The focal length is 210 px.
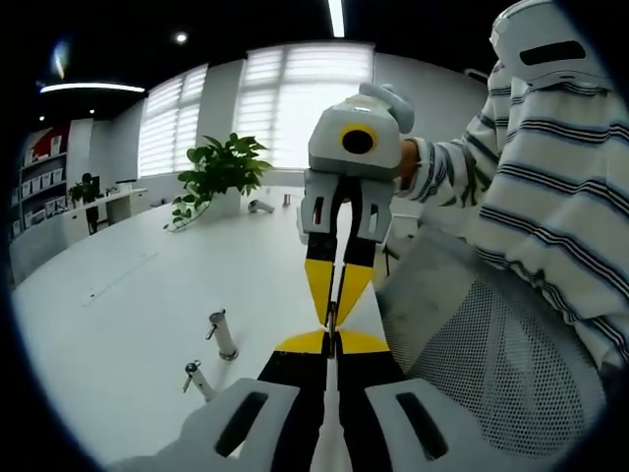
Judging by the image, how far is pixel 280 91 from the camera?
6.629 feet

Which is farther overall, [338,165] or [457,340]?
[457,340]

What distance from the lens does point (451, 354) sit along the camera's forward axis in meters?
0.197

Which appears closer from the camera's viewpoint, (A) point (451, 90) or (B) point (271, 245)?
(B) point (271, 245)

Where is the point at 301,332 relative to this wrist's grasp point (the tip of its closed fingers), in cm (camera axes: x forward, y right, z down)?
(15.7, -4.1, 7.3)

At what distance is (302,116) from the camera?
211.8 centimetres

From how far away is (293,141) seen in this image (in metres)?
2.217

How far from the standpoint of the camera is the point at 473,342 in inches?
6.97

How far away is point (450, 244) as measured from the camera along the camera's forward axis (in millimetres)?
274

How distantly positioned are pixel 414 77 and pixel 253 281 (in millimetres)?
2706

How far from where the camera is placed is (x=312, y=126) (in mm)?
2152

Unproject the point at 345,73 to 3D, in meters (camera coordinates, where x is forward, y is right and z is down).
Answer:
(1.898, 0.212, -2.001)

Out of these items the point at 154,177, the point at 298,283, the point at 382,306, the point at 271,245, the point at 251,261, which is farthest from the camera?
the point at 154,177

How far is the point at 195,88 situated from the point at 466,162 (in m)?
3.589

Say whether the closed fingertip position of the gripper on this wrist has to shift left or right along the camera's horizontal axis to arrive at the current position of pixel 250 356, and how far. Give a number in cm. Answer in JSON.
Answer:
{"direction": "left", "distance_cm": 10.1}

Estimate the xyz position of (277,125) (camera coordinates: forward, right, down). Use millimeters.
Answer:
(2166, -599, -1371)

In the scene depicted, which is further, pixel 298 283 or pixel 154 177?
pixel 154 177

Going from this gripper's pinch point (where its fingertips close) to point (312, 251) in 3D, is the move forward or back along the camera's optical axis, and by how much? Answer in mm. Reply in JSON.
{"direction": "forward", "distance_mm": 37}

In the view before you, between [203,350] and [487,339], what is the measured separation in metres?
0.346

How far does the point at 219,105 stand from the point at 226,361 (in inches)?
119.03

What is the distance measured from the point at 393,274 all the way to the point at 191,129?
3.332m

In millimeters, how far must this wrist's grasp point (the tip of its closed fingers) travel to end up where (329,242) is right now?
70

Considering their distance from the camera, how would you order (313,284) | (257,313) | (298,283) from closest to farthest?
(313,284), (257,313), (298,283)

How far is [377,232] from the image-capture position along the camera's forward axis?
0.159m

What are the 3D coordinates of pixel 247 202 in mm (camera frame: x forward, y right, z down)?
(1098, -454, -215)

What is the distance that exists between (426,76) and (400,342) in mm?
2782

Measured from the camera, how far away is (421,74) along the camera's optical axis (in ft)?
5.624
